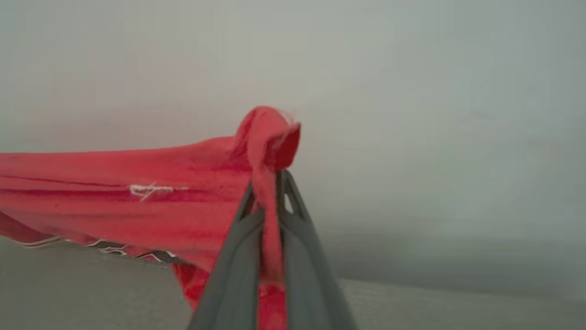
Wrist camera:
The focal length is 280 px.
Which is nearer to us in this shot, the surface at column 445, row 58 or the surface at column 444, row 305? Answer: the surface at column 445, row 58
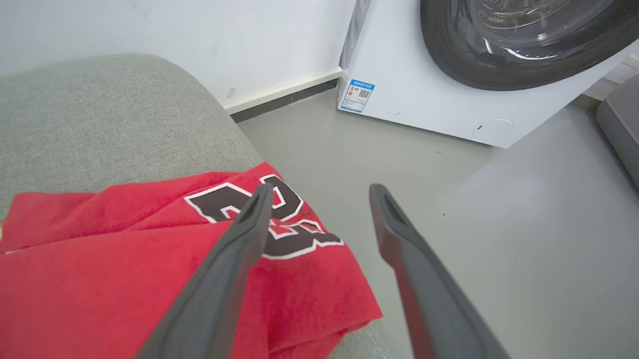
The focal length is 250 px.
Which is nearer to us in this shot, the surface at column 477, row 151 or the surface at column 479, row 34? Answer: the surface at column 479, row 34
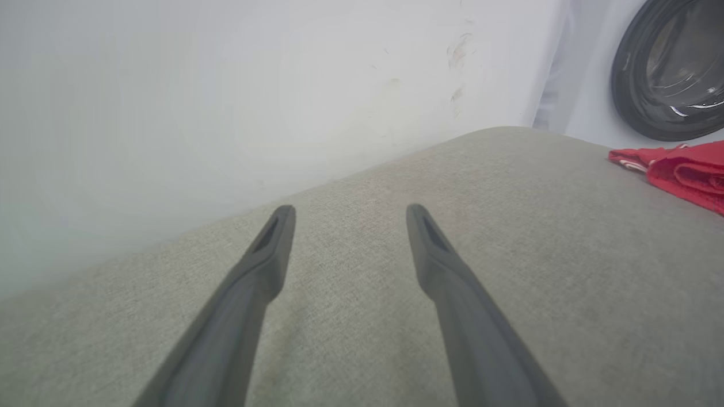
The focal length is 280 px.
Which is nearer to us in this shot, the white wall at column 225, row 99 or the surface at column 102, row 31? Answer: the surface at column 102, row 31
